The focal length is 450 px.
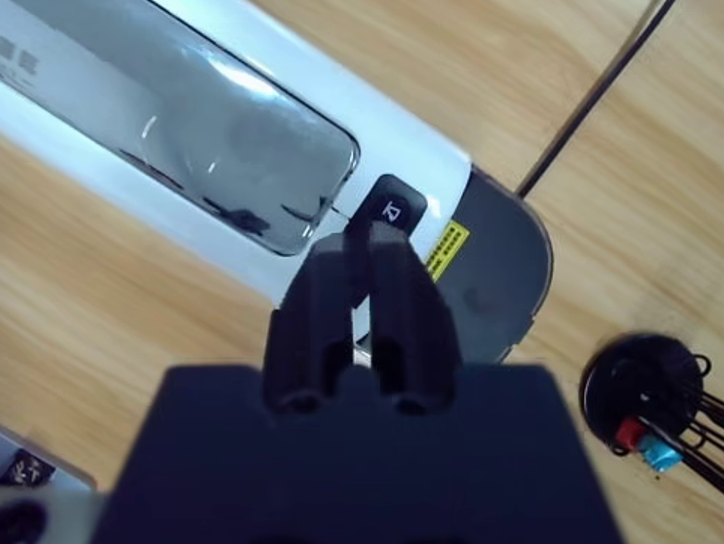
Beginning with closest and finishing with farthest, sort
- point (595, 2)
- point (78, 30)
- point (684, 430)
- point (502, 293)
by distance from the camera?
point (78, 30)
point (502, 293)
point (595, 2)
point (684, 430)

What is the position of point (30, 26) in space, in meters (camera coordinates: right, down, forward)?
(-0.108, -0.080, 0.140)

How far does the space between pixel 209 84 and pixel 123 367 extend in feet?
1.045

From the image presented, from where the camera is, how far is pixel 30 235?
0.363 m

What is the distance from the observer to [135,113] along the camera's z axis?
0.147m

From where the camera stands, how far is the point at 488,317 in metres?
0.218

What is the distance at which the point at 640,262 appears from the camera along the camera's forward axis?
39.2 centimetres

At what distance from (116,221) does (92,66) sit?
0.251 meters

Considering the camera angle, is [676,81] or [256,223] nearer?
[256,223]

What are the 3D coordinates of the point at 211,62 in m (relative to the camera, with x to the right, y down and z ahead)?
(-0.051, -0.070, 0.147)

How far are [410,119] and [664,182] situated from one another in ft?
1.050

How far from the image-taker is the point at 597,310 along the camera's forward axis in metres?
0.397

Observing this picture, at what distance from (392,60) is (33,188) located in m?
0.311

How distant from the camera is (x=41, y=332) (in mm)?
376

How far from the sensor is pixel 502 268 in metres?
0.215

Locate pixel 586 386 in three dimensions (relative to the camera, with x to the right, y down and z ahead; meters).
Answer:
(0.200, 0.102, 0.402)

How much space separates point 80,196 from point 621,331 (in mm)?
478

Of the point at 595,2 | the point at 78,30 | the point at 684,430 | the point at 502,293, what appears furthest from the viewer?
the point at 684,430

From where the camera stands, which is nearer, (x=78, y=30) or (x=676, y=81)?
(x=78, y=30)

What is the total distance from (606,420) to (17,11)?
0.475m

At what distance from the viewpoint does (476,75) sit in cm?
36.2

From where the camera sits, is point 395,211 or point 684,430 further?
point 684,430

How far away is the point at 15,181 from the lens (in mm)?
356
